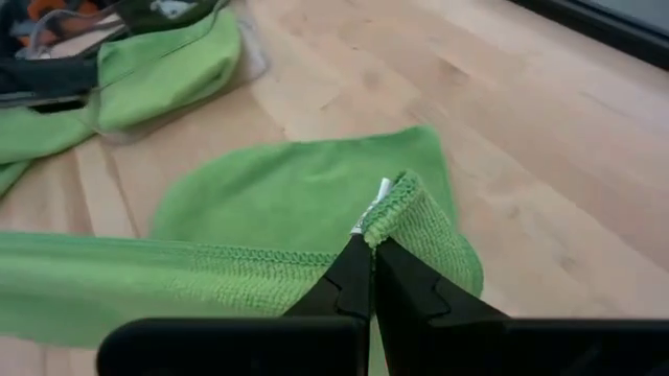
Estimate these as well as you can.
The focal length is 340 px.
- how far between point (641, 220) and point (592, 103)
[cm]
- Approx. 11.2 cm.
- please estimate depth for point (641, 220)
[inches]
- Approx. 9.5 in.
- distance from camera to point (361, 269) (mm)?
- Approx. 78 mm.
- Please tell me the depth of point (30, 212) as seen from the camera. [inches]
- Approx. 14.1 in.
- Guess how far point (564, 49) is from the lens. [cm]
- Approx. 33.0 cm.
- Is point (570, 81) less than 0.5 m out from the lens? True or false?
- True.
